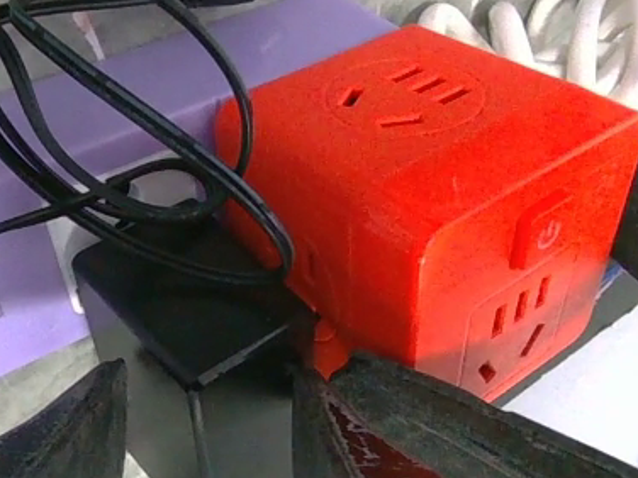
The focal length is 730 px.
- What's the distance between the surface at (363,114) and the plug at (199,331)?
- Around 5.1 cm.
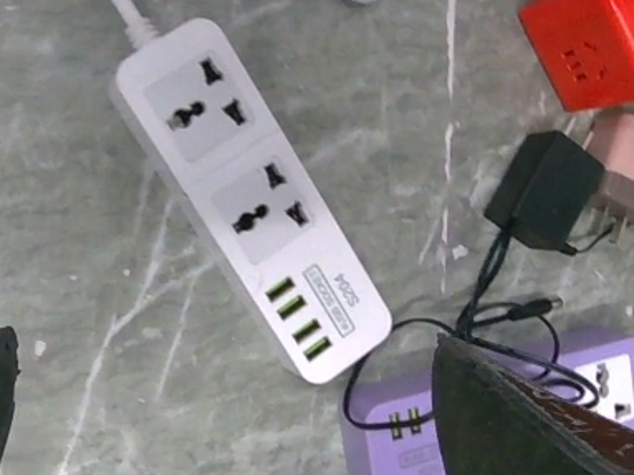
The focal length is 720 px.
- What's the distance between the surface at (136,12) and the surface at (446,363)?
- Around 22.0 cm.
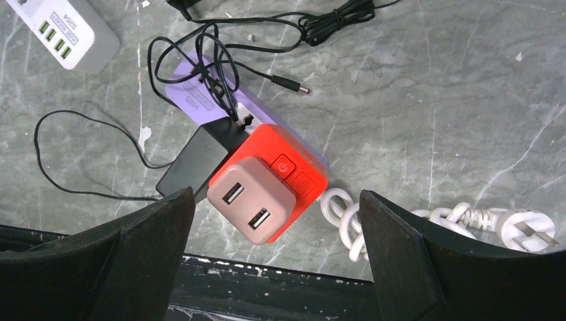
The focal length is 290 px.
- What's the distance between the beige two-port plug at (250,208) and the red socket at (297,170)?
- Around 4.3 cm.
